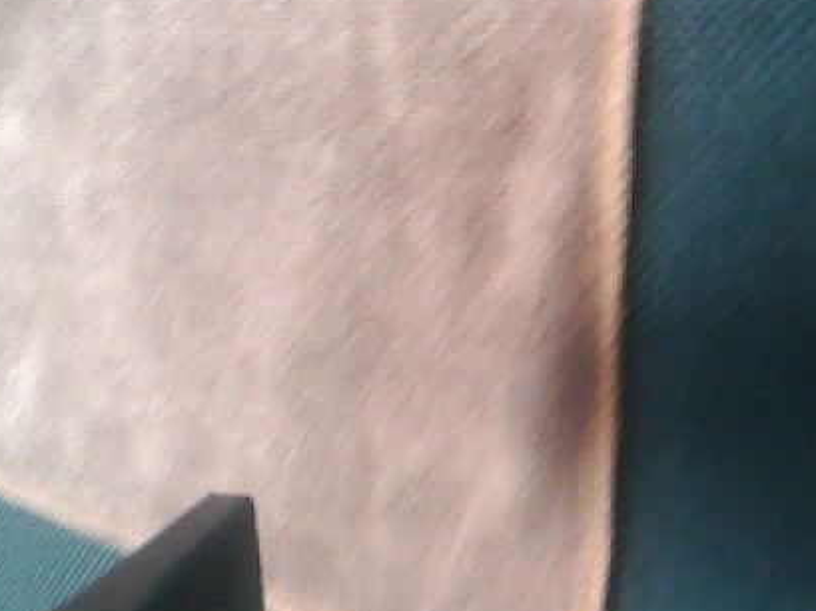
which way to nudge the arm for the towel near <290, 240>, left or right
Left, as far as I can tell.
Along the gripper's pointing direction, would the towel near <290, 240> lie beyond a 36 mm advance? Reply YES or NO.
YES
